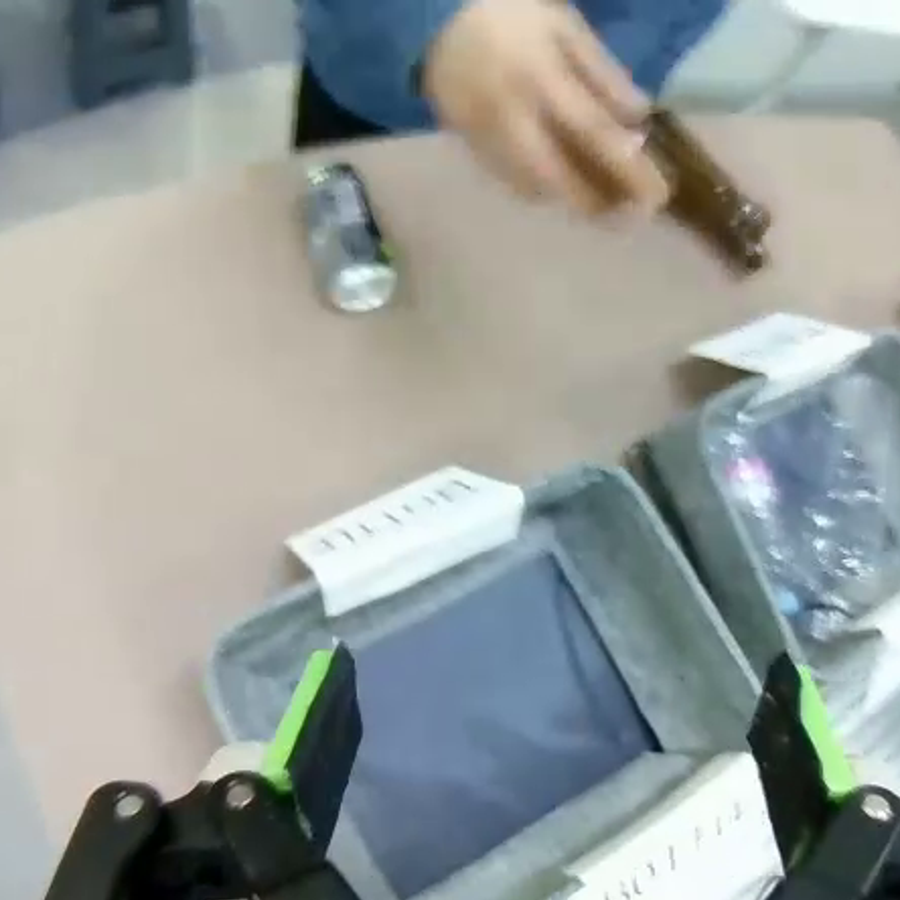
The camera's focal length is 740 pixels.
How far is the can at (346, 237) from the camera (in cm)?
54.5
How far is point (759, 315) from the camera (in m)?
0.677
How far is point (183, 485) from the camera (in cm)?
46.8
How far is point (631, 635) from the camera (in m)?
0.506
